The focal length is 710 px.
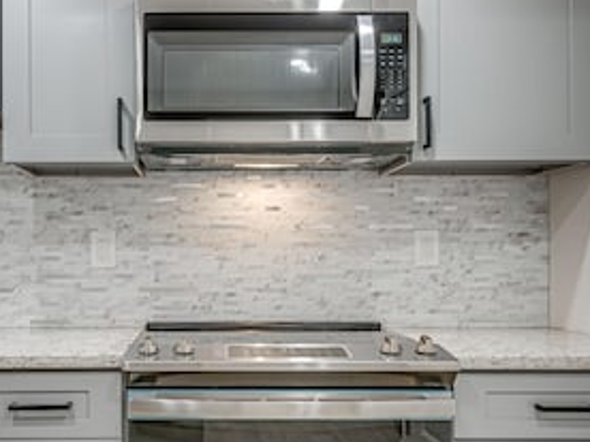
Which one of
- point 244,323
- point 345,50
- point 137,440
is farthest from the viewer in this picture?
point 244,323

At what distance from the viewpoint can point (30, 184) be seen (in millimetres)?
2360

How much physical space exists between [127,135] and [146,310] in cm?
65

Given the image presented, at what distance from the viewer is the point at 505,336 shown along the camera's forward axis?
2.30 metres

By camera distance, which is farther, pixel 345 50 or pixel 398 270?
pixel 398 270

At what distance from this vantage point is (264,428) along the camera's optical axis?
69.0 inches

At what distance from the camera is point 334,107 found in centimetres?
203

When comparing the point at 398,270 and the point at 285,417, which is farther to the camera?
the point at 398,270

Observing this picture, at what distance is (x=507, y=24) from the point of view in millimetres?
2230

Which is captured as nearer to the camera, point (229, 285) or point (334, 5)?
point (334, 5)

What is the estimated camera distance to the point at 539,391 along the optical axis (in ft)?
6.07

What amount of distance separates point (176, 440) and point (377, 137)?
989 millimetres

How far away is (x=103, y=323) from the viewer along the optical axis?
237cm

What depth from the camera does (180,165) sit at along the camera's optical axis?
7.58 ft

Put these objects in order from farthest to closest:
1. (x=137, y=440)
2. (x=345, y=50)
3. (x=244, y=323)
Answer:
(x=244, y=323) > (x=345, y=50) > (x=137, y=440)

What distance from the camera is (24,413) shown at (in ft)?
5.50

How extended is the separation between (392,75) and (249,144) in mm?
440

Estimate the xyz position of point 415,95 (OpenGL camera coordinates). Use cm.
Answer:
(33, 35, -207)

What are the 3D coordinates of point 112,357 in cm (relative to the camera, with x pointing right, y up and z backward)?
(-46, -35, -173)

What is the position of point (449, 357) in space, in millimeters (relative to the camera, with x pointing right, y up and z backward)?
(385, -350, -1850)

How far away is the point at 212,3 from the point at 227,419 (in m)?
1.13

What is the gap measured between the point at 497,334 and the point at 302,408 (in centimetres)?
87

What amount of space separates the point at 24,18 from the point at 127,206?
69 cm
